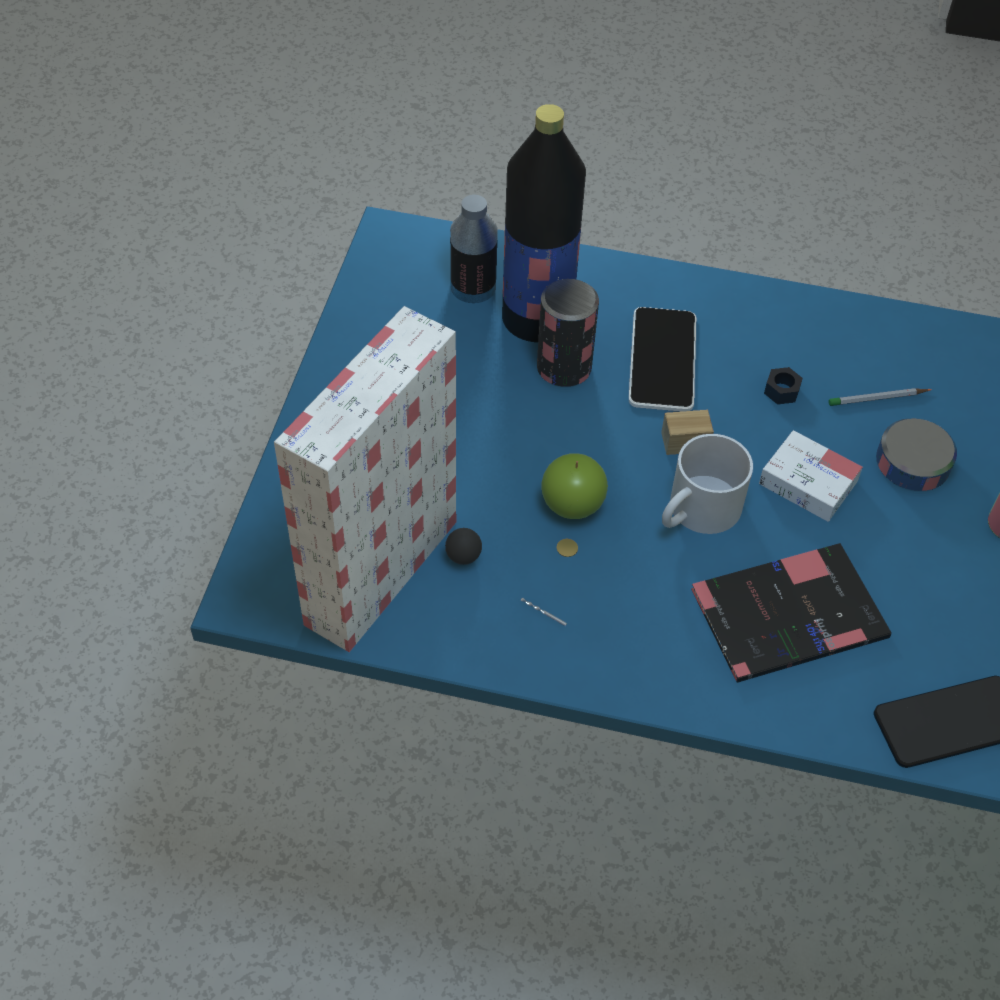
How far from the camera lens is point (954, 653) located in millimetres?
1532

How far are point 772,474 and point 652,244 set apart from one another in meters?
1.454

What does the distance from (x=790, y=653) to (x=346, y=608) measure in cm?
46.2

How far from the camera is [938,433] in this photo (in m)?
1.664

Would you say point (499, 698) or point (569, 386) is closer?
point (499, 698)

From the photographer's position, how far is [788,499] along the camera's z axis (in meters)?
1.645

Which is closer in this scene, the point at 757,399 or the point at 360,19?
the point at 757,399

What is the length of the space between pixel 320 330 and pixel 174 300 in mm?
1183

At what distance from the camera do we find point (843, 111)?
3.266m

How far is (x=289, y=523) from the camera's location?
4.537 ft

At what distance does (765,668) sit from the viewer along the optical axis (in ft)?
4.937

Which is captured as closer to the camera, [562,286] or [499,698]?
[499,698]

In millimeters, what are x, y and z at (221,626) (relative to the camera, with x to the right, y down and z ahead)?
(-292, 133, 1532)

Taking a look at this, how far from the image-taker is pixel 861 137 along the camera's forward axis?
10.547 ft

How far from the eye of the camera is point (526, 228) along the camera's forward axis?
1.638 metres

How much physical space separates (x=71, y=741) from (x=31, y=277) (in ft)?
3.448

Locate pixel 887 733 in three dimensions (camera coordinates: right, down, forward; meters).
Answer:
(0.389, 0.234, 1.465)
